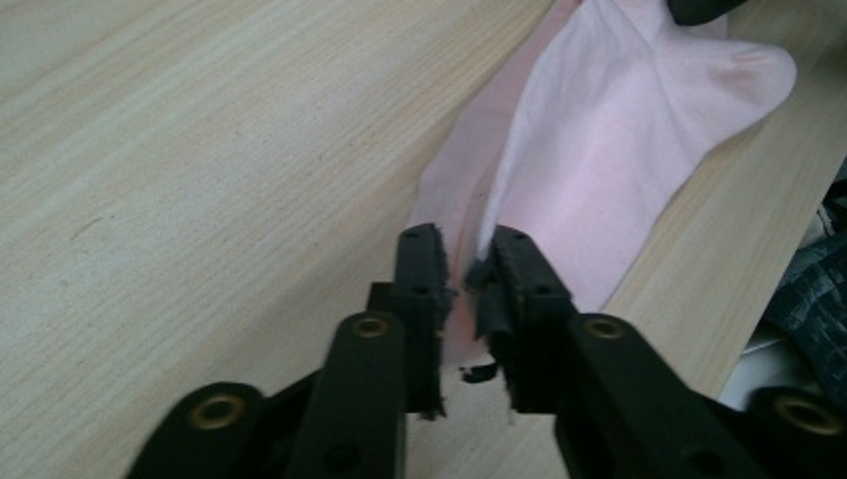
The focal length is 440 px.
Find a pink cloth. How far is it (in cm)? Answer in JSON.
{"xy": [622, 92], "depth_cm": 16.5}
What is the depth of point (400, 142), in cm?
14.9
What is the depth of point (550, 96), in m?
0.151
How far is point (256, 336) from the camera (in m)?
0.122
